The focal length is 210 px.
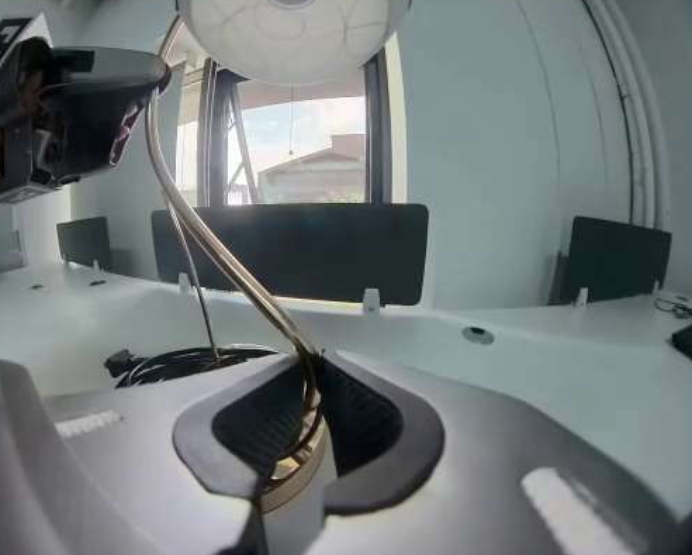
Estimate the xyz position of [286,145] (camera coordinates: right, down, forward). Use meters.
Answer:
(-0.231, -0.521, 0.725)

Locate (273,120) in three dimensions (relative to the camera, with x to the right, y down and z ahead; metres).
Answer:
(-0.287, -0.638, 0.696)

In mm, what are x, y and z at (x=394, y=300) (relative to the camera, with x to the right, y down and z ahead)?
(115, 56, 504)

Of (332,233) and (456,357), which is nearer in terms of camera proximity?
(456,357)

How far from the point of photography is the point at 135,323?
0.348m

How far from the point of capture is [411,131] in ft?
1.461

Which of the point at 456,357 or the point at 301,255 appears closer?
the point at 456,357

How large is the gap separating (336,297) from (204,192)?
27.48 inches

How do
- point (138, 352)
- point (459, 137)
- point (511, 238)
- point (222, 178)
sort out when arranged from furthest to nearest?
point (222, 178), point (511, 238), point (459, 137), point (138, 352)

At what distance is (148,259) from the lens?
72.9 centimetres

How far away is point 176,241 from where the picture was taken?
19.71 inches

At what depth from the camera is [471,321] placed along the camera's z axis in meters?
0.471

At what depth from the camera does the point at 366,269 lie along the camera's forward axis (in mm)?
484

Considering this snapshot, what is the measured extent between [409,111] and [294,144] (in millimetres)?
484

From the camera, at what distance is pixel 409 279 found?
0.484 meters

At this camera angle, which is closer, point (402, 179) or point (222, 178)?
point (402, 179)

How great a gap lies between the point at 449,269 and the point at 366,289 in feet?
0.746

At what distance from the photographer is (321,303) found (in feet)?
1.786

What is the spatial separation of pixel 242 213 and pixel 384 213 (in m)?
0.336

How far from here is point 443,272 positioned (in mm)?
533

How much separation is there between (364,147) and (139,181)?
1.002 metres

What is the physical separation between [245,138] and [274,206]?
1.824ft

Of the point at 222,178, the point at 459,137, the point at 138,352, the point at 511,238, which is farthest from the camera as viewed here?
the point at 222,178
